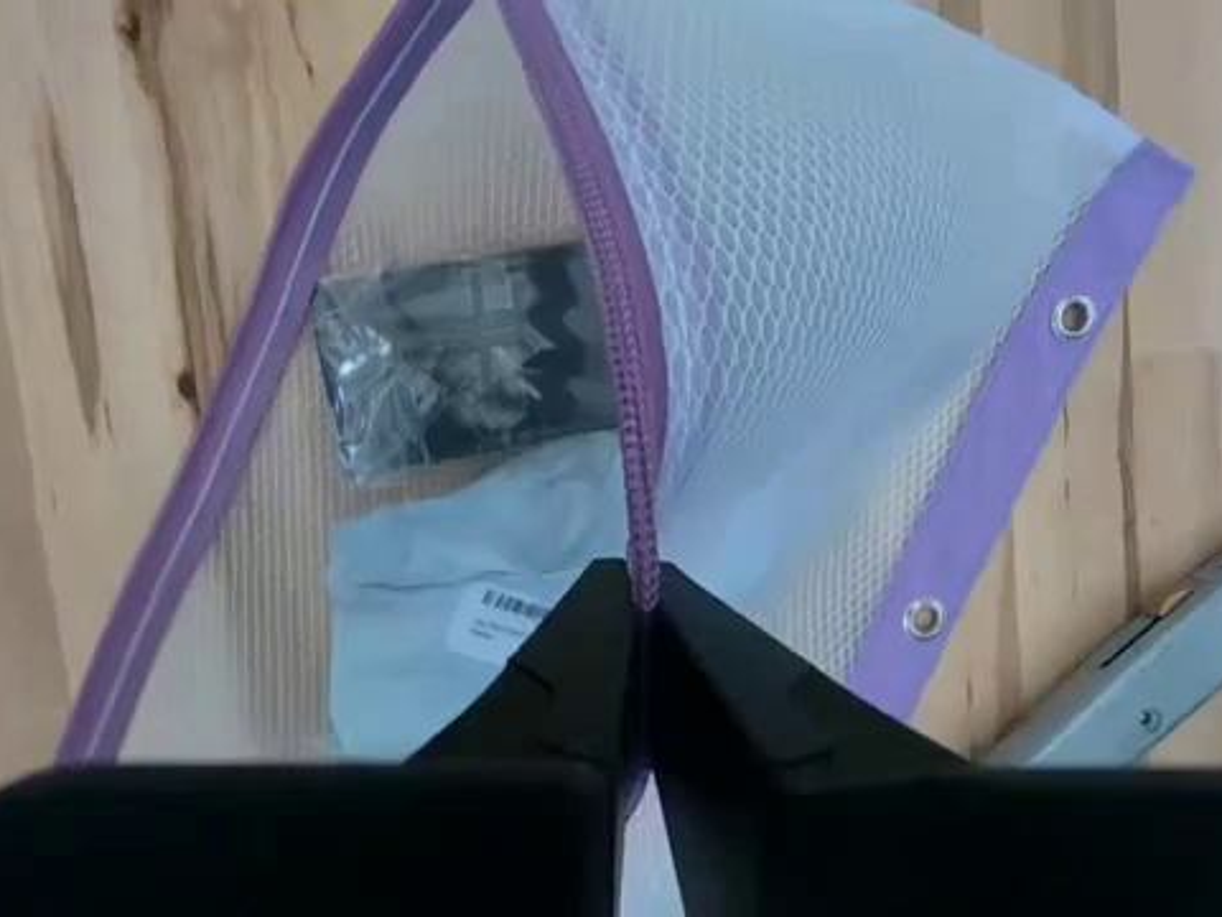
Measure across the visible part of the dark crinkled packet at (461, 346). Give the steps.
True span ≈ 5.9 cm
Edges: (444, 260), (482, 452)
Span in pixels = √((482 − 444)² + (452 − 260)²) = 196 px
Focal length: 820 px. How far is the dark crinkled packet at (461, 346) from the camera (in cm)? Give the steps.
Distance from the camera = focal length × true span ÷ span in pixels = 820 × 5.9 ÷ 196 = 24.7 cm
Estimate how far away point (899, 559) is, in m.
0.254
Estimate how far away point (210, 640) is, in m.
0.256
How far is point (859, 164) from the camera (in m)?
0.230
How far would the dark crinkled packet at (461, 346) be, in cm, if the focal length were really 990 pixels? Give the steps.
Distance from the camera = focal length × true span ÷ span in pixels = 990 × 5.9 ÷ 196 = 29.8 cm
